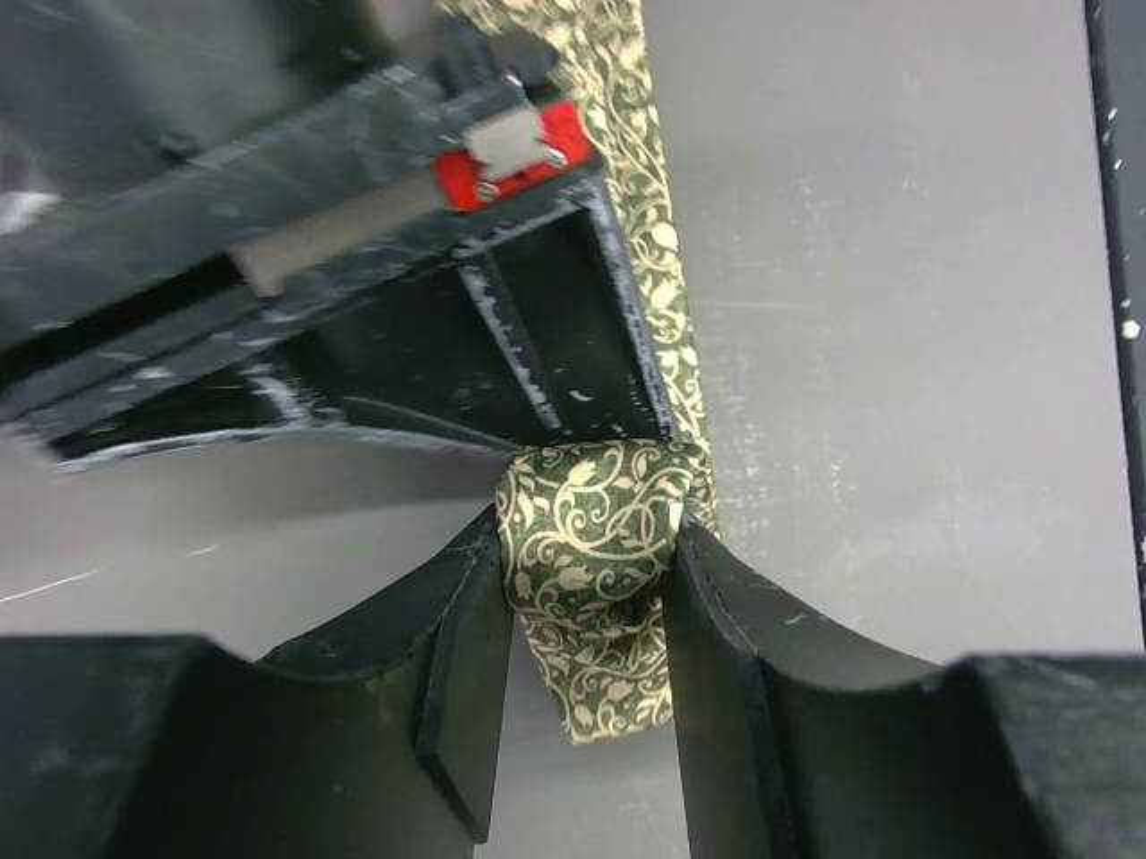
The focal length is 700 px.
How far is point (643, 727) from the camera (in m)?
0.144
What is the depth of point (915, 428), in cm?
17.2
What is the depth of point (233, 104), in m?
0.087
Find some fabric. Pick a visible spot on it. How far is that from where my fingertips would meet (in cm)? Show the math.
Where the fingertips would meet: at (586, 521), depth ≈ 14.9 cm
Fabric: at (586, 510), depth ≈ 13.0 cm
Ahead = object depth - fingertip depth = 13.0 - 14.9 = -1.9 cm
Right of the fingertips ≈ 0.0 cm
Down from the fingertips ≈ -0.4 cm
Straight-line distance = sqrt(ahead^2 + right^2 + down^2) = sqrt((-1.9)^2 + 0.0^2 + (-0.4)^2) = 1.9 cm
